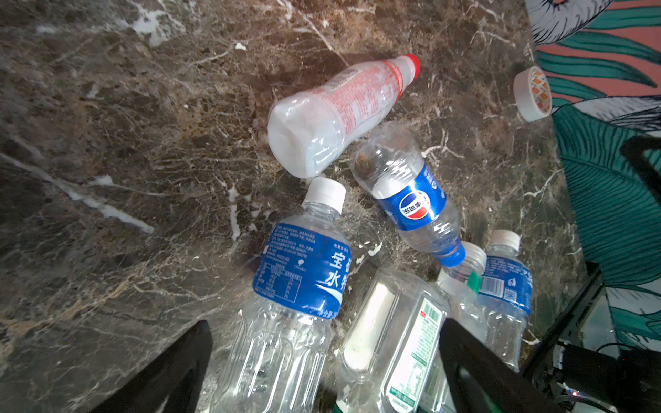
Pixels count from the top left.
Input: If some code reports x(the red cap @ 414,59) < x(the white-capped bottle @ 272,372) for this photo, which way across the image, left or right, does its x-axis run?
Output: Left
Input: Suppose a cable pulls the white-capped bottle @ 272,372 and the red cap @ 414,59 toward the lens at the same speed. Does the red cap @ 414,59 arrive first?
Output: No
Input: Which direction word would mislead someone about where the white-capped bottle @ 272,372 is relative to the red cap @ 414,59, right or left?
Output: Right
